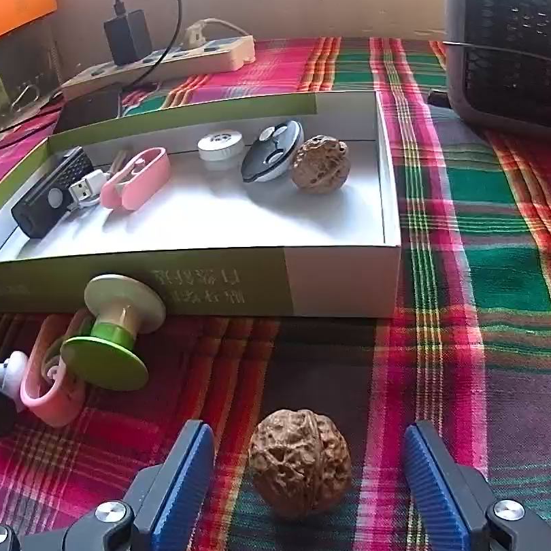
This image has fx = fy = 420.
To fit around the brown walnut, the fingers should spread 3 centimeters.
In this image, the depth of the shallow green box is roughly 16 centimeters.
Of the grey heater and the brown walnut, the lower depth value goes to the brown walnut.
